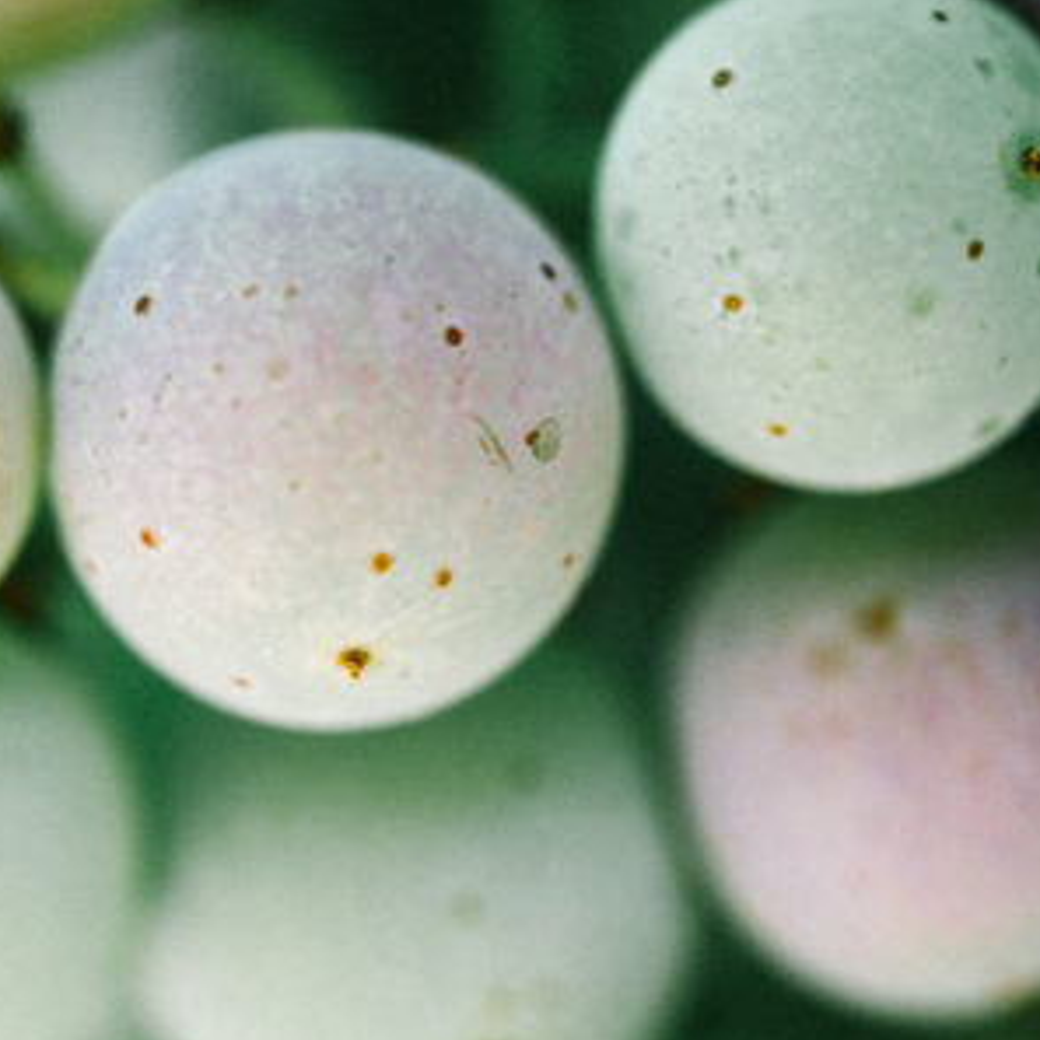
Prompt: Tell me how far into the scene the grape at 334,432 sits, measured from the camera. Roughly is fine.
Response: 0.09 meters.

